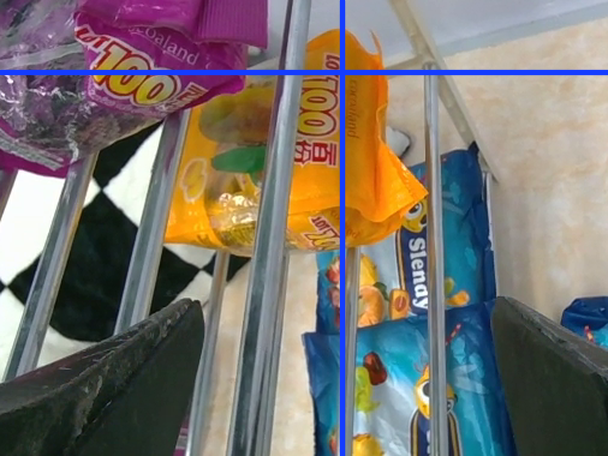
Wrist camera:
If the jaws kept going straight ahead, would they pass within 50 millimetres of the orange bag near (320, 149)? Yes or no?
No
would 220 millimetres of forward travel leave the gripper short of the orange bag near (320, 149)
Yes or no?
No
